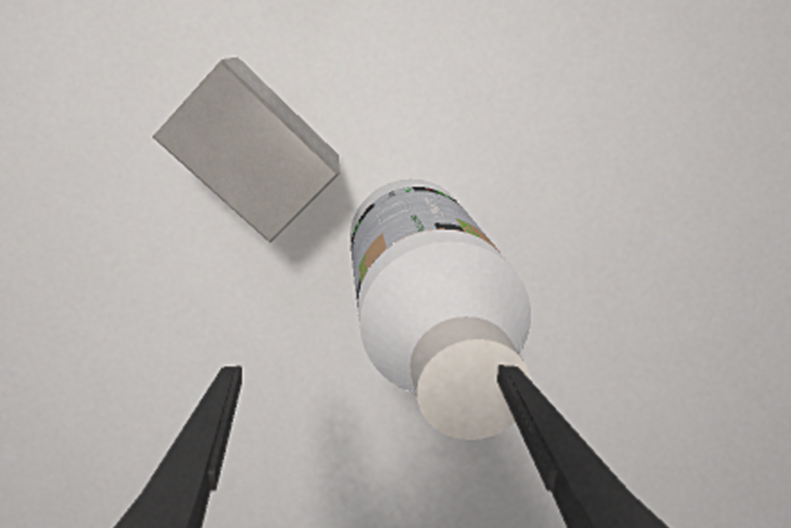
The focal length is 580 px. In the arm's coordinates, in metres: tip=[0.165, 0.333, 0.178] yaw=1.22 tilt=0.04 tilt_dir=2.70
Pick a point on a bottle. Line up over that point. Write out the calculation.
Bottle: pixel (438, 306)
Spot straight below the gripper: (350, 224)
Error right in the image ≈ 0.021 m
Error up in the image ≈ 0.009 m (as if seen from straight overhead; perspective puts the point's pixel below the landing spot)
Image right, in the arm's axes = (cos(yaw), sin(yaw)) = (cos(1.22), sin(1.22)) = (0.344, 0.939)
Image up, in the arm's axes = (-sin(yaw), cos(yaw)) = (-0.939, 0.344)
Move = error right · image right + error up · image up = 0.021 · (0.344, 0.939) + 0.009 · (-0.939, 0.344) = (-0.001, 0.023) m
Goal = tip + move = (0.165, 0.333) + (-0.001, 0.023) = (0.164, 0.356) m
Length of the move = √((-0.001)² + 0.023²) = 0.023 m
Lined up to begin with (within 0.02 m)? 0.023 ≥ 0.02, so no
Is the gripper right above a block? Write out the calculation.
Block: pixel (250, 148)
Spot straight below the gripper: (350, 224)
Error right in the image ≈ -0.040 m
Error up in the image ≈ 0.043 m
Image right, in the arm's axes = (cos(yaw), sin(yaw)) = (cos(1.22), sin(1.22)) = (0.344, 0.939)
Image up, in the arm's axes = (-sin(yaw), cos(yaw)) = (-0.939, 0.344)
Move = error right · image right + error up · image up = -0.040 · (0.344, 0.939) + 0.043 · (-0.939, 0.344) = (-0.054, -0.023) m
Goal = tip + move = (0.165, 0.333) + (-0.054, -0.023) = (0.111, 0.310) m
Length of the move = √((-0.054)² + (-0.023)²) = 0.059 m
Lined up (within 0.02 m)? 0.059 ≥ 0.02, so no
